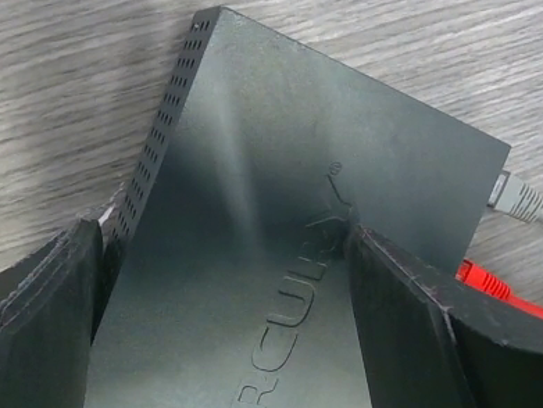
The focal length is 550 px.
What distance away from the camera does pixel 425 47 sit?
0.177m

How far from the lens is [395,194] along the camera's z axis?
0.519 feet

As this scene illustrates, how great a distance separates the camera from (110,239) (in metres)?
0.152

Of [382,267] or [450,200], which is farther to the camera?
[450,200]

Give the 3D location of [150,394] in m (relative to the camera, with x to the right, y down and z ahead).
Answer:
(-0.032, 0.051, 0.146)

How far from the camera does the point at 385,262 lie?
11.8 centimetres

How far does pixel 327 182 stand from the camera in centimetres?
14.9

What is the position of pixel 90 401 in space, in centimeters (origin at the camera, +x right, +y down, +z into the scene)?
(-4.7, 5.1, 14.1)

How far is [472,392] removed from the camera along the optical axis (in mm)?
77

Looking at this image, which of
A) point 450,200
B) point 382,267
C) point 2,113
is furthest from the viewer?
point 450,200

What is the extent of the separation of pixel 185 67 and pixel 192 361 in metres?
0.079

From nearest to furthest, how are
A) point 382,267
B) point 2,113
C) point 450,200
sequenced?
point 382,267 → point 2,113 → point 450,200

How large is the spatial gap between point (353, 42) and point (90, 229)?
0.319 ft

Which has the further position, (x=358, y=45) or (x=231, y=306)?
(x=358, y=45)

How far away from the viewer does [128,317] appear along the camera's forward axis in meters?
0.139

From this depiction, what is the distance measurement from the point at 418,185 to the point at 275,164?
0.045m

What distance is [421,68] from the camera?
7.03 inches

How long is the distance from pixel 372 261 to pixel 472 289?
0.029m

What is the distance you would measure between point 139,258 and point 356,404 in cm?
8.3

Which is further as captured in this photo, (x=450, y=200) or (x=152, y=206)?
(x=450, y=200)

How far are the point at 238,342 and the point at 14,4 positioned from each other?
0.358 ft

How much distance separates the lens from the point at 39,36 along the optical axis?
142 mm

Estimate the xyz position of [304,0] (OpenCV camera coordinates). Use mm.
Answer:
(10, -61, 162)
